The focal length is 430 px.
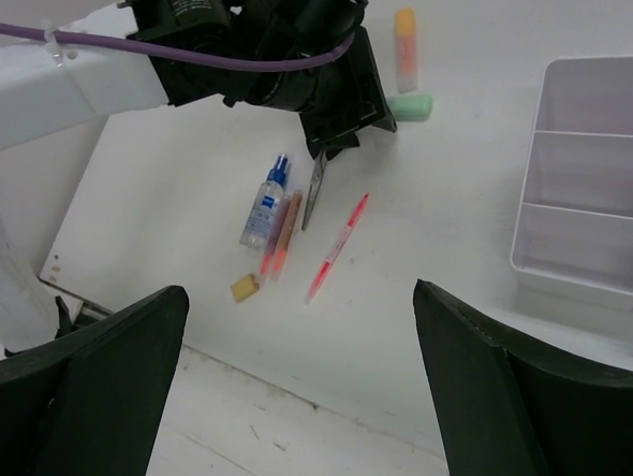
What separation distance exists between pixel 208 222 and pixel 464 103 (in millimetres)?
375

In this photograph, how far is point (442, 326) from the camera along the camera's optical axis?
0.12 metres

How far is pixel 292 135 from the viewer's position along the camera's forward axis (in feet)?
1.93

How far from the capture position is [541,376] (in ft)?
0.23

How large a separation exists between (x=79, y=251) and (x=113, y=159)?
0.18 meters

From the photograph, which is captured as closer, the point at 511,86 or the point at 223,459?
the point at 511,86

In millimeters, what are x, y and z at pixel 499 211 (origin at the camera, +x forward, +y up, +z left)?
(424, 27, -183)

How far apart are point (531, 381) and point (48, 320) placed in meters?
0.54

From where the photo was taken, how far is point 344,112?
423 millimetres

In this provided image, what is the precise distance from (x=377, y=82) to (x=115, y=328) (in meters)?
0.37

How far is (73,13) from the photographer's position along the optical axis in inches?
31.28

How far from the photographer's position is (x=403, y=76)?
0.52 metres

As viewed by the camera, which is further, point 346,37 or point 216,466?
point 216,466

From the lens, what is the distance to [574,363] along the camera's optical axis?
0.08 meters

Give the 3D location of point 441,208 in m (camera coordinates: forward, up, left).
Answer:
(0.453, 0.031, -0.133)

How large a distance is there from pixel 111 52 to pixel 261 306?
0.33 m

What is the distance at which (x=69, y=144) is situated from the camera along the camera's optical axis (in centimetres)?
82.5

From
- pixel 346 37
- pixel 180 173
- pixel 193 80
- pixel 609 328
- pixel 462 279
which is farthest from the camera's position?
pixel 180 173

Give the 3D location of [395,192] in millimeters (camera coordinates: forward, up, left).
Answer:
(486, 52, -90)

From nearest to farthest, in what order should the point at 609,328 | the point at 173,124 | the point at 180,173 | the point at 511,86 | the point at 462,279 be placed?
the point at 609,328
the point at 462,279
the point at 511,86
the point at 180,173
the point at 173,124

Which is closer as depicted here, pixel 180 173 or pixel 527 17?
pixel 527 17

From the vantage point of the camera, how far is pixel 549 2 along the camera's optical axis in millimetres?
465

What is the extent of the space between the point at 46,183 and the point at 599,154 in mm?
878
